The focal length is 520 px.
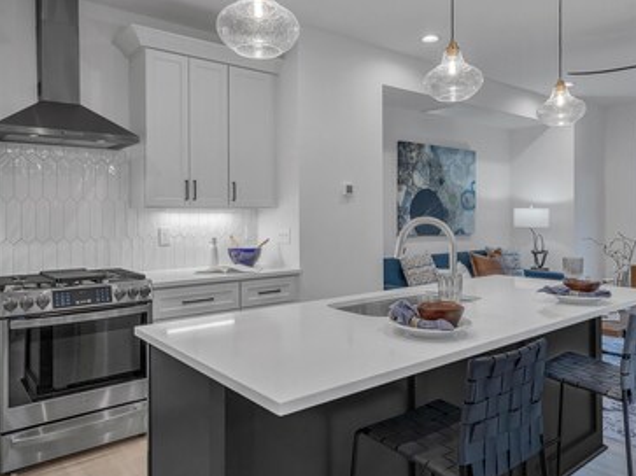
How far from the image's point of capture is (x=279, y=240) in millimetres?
4175

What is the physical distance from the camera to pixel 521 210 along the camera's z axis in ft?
21.2

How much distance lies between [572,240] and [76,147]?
5.67m

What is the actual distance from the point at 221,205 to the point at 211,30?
4.67 feet

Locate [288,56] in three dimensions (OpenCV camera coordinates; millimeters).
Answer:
(-230, -1432, 4009)

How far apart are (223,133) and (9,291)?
1.76m

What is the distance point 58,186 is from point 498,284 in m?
2.91

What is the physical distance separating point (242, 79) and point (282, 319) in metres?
2.43

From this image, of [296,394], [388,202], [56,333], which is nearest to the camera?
[296,394]

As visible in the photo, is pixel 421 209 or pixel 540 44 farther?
pixel 421 209

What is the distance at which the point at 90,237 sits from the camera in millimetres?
3588

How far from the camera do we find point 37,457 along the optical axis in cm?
285

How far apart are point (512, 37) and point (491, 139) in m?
2.70

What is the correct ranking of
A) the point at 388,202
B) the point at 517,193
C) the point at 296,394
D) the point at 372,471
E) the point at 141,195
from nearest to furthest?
the point at 296,394 < the point at 372,471 < the point at 141,195 < the point at 388,202 < the point at 517,193

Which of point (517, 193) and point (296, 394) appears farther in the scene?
point (517, 193)

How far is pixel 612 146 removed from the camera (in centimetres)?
687

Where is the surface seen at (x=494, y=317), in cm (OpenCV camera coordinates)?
(73, 33, 211)

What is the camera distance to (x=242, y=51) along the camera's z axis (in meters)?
2.00

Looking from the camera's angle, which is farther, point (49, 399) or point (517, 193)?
point (517, 193)

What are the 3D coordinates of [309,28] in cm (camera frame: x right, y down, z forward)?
(-6, -165, 399)

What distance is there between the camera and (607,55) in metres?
4.69

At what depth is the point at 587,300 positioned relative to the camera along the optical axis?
2.38m

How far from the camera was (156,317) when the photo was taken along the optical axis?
327cm
